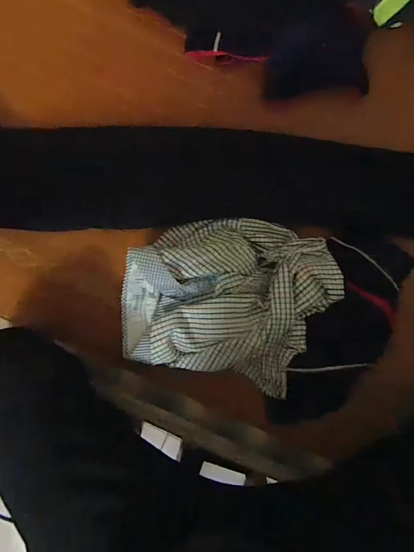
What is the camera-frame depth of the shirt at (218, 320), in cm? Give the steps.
Edge pixels: (120, 298), (342, 298)
Actual size across the view ≈ 32.3 cm
Size in pixels = 342 − 120 = 222 px
Focal length ≈ 350 px
Depth = focal length × actual size / size in pixels = 350 × 32.3 / 222 = 50.9 cm
